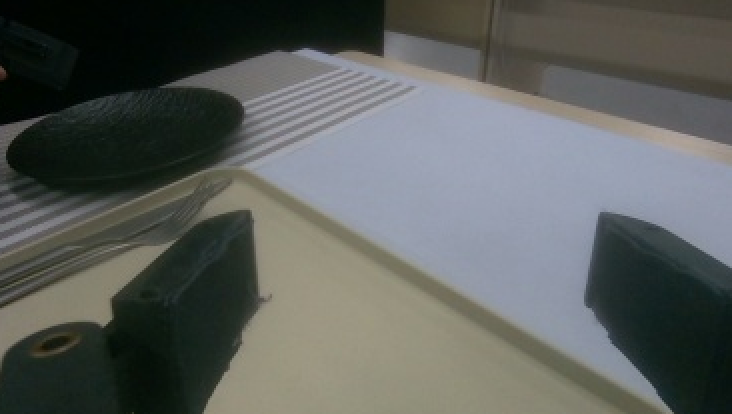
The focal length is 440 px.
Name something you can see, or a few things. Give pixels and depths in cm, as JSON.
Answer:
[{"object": "beige tray", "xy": [359, 345], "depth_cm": 23.9}, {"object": "dark round textured plate", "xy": [123, 135], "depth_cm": 44.4}, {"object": "fork", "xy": [171, 229], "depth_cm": 32.5}, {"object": "striped placemat", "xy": [299, 89], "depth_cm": 54.4}, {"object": "white sheet", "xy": [519, 185], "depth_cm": 36.8}]

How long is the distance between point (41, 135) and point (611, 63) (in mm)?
1482

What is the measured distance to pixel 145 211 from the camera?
1.125ft

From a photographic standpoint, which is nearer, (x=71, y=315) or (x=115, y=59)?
(x=71, y=315)

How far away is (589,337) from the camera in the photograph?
243 millimetres

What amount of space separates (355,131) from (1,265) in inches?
11.85

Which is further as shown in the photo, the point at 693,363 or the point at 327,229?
the point at 327,229

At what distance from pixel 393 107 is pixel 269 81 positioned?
17.6 cm

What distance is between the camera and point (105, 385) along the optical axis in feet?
0.167

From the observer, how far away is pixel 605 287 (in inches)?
3.51

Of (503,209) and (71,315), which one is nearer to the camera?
(71,315)

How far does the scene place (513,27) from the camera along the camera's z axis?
1450 millimetres

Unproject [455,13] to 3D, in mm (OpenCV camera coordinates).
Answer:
(317, -690, 1526)

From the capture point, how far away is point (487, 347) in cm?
23.5

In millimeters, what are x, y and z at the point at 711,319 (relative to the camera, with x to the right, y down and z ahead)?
(54, 18, 66)

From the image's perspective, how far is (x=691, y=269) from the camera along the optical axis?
0.070 meters

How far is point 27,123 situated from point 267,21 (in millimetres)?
427

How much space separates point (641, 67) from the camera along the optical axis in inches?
51.43
